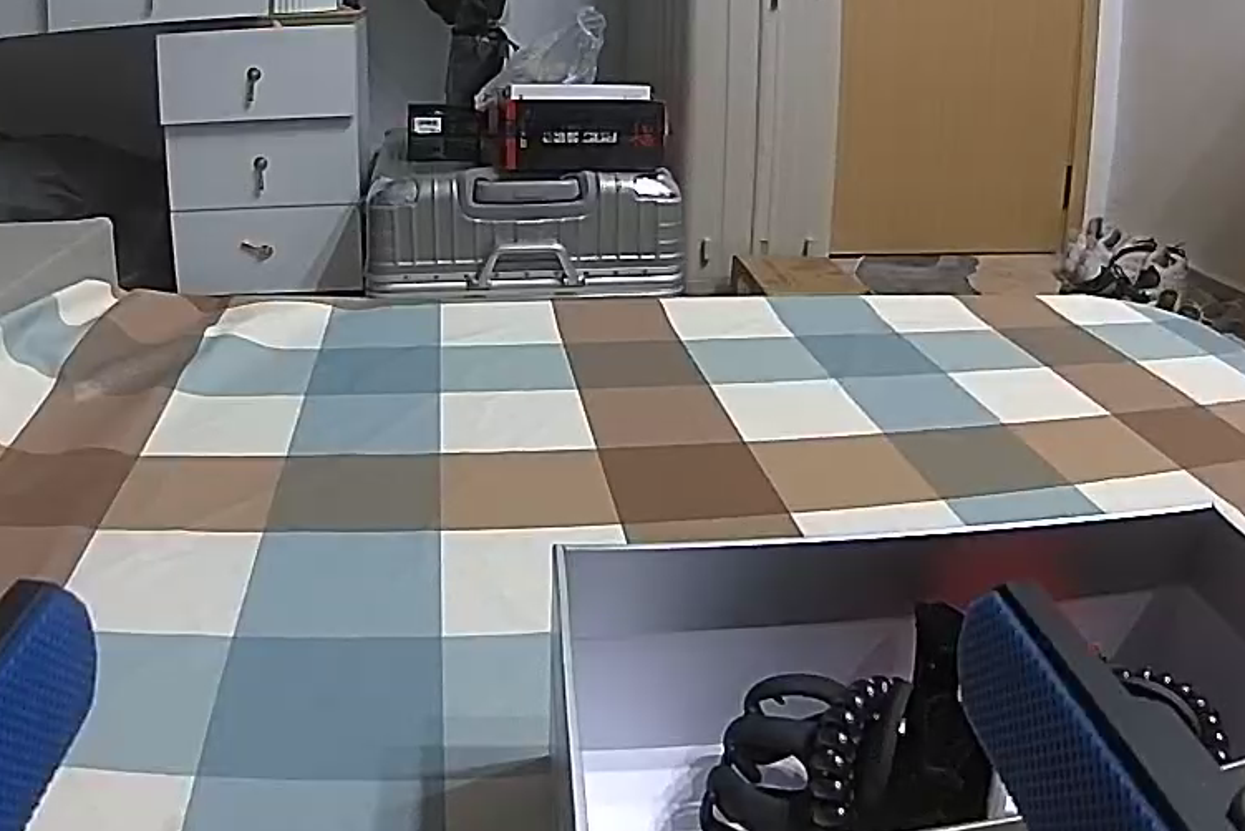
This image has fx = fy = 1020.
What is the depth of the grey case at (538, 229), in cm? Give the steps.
True size ~ 46.9 cm
Opposite edges: (366, 225), (683, 233)
Size in the image = sqrt((683 - 366)**2 + (233 - 225)**2) = 317 px
Distance = focal length * true size / size in the image = 1020 * 46.9 / 317 = 150.9 cm
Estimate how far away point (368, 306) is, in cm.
59.2
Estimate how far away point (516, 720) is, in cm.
25.6
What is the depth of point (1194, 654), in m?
0.223
